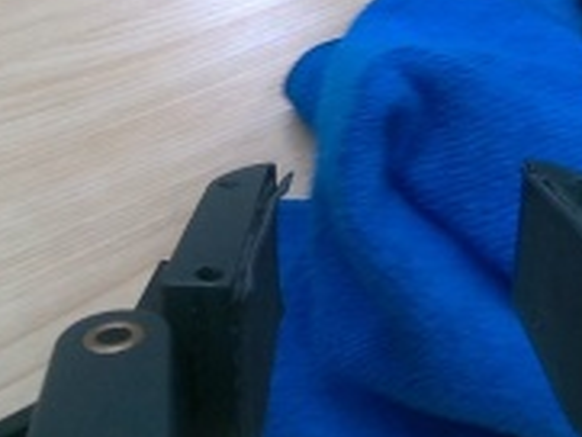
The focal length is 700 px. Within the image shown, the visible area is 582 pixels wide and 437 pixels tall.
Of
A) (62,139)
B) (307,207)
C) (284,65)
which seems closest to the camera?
(307,207)

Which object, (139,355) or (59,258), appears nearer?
(139,355)

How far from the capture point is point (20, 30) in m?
0.26

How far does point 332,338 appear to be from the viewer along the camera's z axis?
0.525 feet

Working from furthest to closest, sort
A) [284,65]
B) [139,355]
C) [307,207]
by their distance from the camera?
1. [284,65]
2. [307,207]
3. [139,355]

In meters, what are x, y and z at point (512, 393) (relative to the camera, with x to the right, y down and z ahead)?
(0.045, 0.036, 0.142)

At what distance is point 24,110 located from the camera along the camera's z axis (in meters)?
0.23

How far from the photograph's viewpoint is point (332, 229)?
6.29 inches

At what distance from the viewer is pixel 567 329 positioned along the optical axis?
84 millimetres

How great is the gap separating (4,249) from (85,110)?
0.185ft

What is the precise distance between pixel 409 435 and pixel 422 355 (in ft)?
0.08

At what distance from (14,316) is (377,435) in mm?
99

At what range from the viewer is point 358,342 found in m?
0.16

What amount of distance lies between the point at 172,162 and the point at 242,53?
56 mm

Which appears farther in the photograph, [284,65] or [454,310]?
[284,65]

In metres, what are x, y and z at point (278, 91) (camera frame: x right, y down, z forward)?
(-0.004, -0.044, 0.239)

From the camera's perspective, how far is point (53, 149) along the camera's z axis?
0.22 m

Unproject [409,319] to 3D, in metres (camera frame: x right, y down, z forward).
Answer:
(0.025, 0.021, 0.149)

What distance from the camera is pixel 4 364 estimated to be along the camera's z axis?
0.591ft

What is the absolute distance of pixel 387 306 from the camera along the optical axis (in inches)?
5.98

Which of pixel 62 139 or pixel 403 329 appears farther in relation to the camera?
pixel 62 139

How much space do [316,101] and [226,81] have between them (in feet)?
0.14
